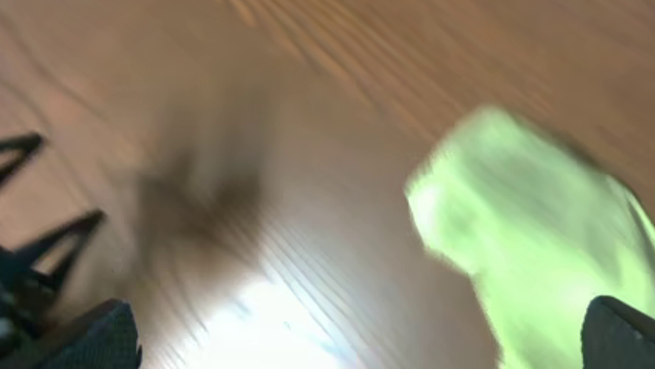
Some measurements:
[request] Which is further off, the surface at (57, 352) or the surface at (567, 317)? Use a full sentence.
[reply] Comparing the surface at (57, 352) with the surface at (567, 317), the object at greater depth is the surface at (567, 317).
[request] Taking 0.2 meters as the threshold, is the surface at (525, 135) beyond it from the camera? Write 1 for yes and 0 for no.
[reply] 1
[request] How far does the camera sit from the surface at (363, 166), in m? Use a full sentence.
[reply] The camera sees the surface at (363, 166) at a depth of 0.452 meters.
[request] distance from camera to the surface at (531, 91), in m? Use a full sentence.
[reply] The picture puts the surface at (531, 91) at a depth of 0.412 meters.
[request] i need the depth for the surface at (383, 137)
Answer in m. Use a full sentence.
[reply] The surface at (383, 137) sits 0.450 meters from the camera.
[request] Give the depth of the surface at (559, 150) relative to the camera. Answer in m. Use a full sentence.
[reply] Looking through the camera, the surface at (559, 150) is about 0.396 meters away.
